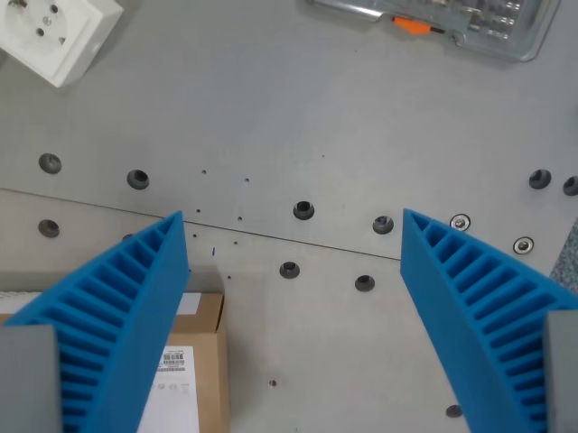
Not the pixel distance, the real one: how far is the point at (215, 299) from the point at (508, 127)? 0.281 metres
For this image, determine the depth of the point at (468, 149). 0.439 metres
I wonder if the point at (355, 218) is further away from the camera than the point at (485, 50). Return a boolean. true
I want to know how far the point at (215, 299) is from the camera. 0.485 metres
What is the distance between the camera and the point at (7, 180)? 0.448 metres
How far is the point at (7, 180) to the point at (355, 218)? 0.287 metres
